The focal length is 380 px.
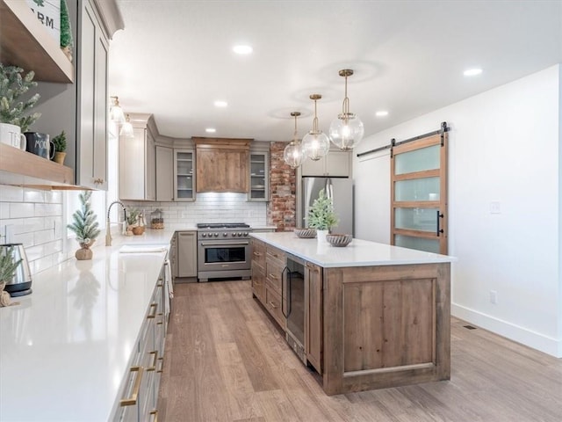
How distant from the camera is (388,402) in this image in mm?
2408

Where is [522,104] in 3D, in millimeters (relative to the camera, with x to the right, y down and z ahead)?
(2214, -976, 3514)

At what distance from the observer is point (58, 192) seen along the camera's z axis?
8.36 feet

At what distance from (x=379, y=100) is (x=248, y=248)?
10.7 ft

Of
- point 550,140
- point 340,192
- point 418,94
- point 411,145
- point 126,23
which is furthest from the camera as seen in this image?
point 340,192

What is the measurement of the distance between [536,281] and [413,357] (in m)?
1.58

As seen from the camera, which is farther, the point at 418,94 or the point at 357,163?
the point at 357,163

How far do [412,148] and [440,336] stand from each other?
301 cm

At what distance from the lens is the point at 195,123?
209 inches

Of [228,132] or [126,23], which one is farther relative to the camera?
[228,132]

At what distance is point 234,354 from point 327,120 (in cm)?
326

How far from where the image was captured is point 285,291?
3.45 metres

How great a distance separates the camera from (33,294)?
1.63 m

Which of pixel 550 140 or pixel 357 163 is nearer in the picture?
pixel 550 140

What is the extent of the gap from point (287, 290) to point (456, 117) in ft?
9.10

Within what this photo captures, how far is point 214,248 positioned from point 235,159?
1545 millimetres

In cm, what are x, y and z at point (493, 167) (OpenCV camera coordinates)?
(212, -43, 384)

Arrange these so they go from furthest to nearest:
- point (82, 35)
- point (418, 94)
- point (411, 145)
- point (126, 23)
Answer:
point (411, 145) → point (418, 94) → point (126, 23) → point (82, 35)

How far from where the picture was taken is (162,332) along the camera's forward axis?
2686 mm

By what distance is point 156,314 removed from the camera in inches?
85.7

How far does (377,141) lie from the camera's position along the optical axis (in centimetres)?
605

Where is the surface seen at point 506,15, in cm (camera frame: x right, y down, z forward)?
(139, -120, 236)

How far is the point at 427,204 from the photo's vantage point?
479 cm
